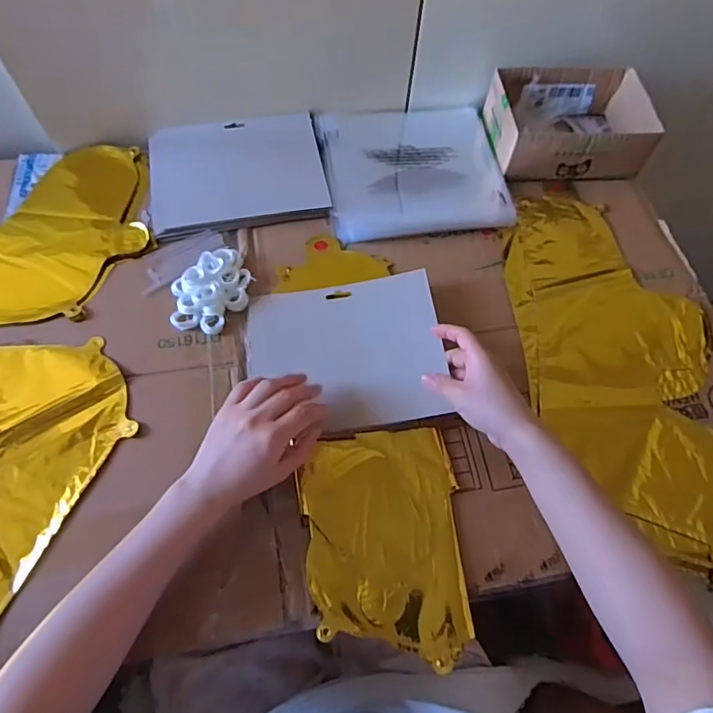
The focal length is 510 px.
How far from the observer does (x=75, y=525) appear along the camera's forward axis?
1.504 feet

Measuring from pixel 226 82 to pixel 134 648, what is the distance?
24.21 inches

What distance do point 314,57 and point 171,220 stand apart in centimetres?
27.2

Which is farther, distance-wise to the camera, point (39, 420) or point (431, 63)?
point (431, 63)

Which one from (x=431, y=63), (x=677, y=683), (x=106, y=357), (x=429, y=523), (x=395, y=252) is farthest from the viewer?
(x=431, y=63)

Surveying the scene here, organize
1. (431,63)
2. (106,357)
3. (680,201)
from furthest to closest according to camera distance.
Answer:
(680,201) → (431,63) → (106,357)

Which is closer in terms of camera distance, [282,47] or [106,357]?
[106,357]

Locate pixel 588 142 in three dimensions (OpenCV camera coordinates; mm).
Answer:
(279, -257, 616)

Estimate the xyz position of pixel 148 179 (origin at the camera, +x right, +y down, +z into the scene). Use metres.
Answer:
(-0.255, -0.217, 0.634)

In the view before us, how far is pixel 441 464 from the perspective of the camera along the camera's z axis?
1.608ft

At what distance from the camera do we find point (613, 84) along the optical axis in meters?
0.674

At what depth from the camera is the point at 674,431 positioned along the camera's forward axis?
1.732ft

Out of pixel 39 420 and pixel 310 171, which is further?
pixel 310 171

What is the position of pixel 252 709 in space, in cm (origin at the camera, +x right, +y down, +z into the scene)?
(-11.4, 38.8, 56.5)

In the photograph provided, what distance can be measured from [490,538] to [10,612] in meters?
0.415

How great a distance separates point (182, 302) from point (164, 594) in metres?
0.281

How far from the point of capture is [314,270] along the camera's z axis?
22.78 inches

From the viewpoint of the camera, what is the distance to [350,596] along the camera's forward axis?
1.460 ft

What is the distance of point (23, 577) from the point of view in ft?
1.415

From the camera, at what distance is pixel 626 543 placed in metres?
0.400

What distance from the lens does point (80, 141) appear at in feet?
2.104

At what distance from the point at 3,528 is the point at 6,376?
149 mm

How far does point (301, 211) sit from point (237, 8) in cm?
23.3
